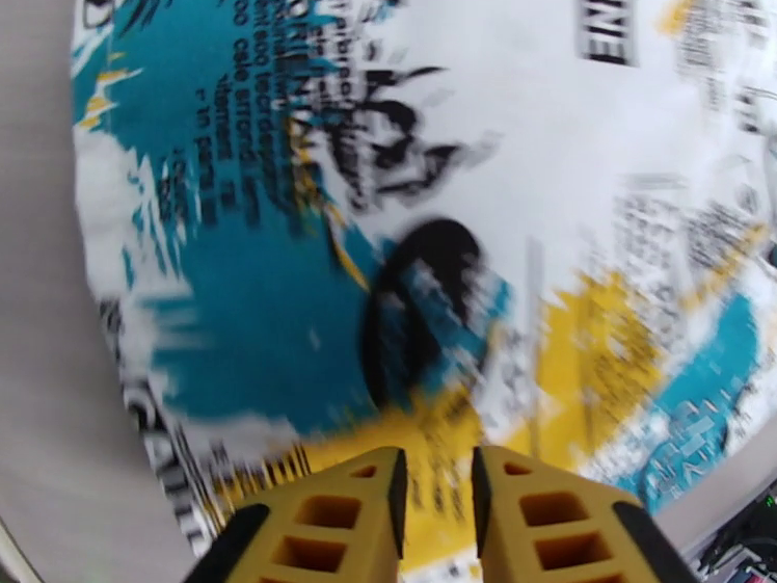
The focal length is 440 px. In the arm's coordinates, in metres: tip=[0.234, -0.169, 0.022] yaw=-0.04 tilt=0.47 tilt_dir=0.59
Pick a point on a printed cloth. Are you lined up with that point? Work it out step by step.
Printed cloth: pixel (435, 204)
Where the gripper would land: (410, 441)
Offset right in the image: about 0.006 m
Offset up in the image: about 0.059 m
Image right, in the arm's axes = (cos(yaw), sin(yaw)) = (cos(-0.04), sin(-0.04)) = (0.999, -0.040)
Image up, in the arm's axes = (-sin(yaw), cos(yaw)) = (0.040, 0.999)
Move = offset right * image right + offset up * image up = 0.006 * (0.999, -0.040) + 0.059 * (0.040, 0.999) = (0.008, 0.059) m
New position = tip + move = (0.234, -0.169) + (0.008, 0.059) = (0.242, -0.110) m
Length of the move = sqrt(0.008^2 + 0.059^2) = 0.060 m
Lined up (within 0.02 m)? 0.060 >= 0.02, so no
